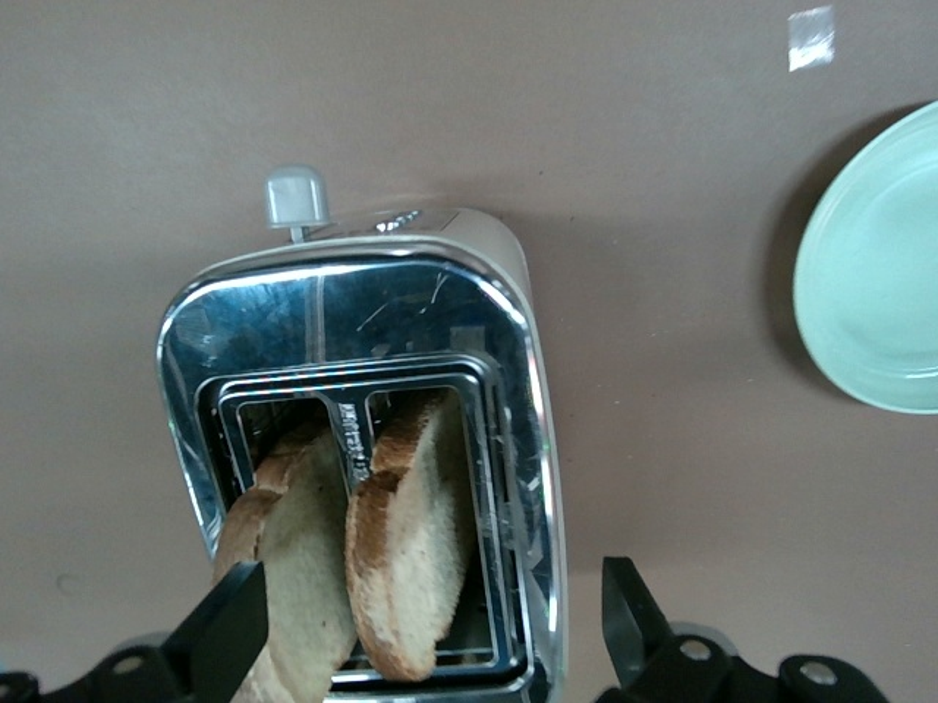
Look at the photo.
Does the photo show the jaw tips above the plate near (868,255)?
no
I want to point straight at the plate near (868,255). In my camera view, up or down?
up
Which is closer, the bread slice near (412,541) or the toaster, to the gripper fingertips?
the bread slice
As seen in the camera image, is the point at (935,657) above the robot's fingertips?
no
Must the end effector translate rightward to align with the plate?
yes
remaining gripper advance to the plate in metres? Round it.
about 0.20 meters
